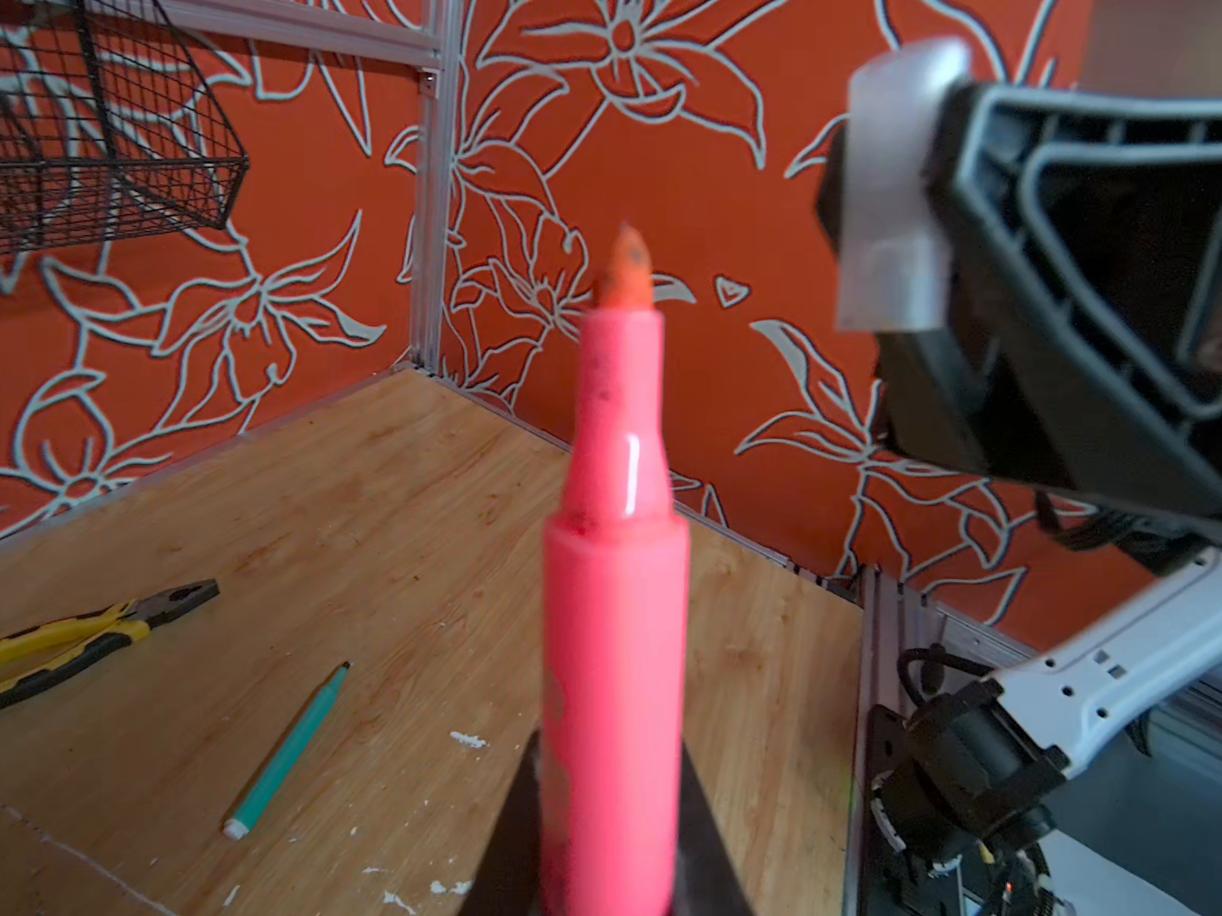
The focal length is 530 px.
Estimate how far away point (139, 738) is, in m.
0.367
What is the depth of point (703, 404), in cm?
71.3
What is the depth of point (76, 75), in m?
0.389
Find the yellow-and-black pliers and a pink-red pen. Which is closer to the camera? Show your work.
Yellow-and-black pliers: at (45, 636), depth ≈ 38.8 cm
Pink-red pen: at (614, 637), depth ≈ 5.4 cm
Depths: 5.4 < 38.8
Answer: pink-red pen
